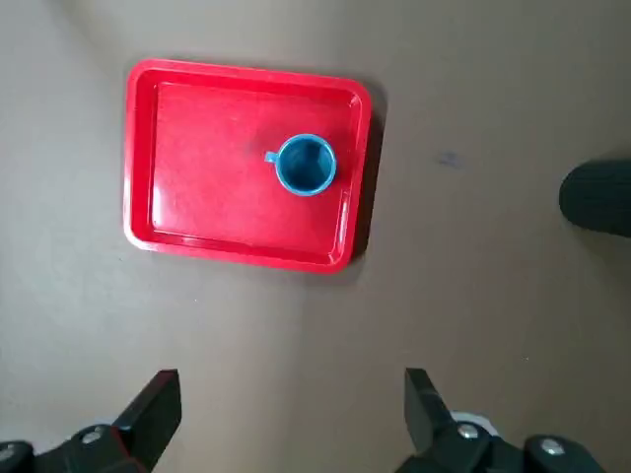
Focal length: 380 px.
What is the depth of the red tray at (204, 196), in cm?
53.2
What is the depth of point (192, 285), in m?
0.590
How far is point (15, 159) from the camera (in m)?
0.575
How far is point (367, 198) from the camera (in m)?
0.551
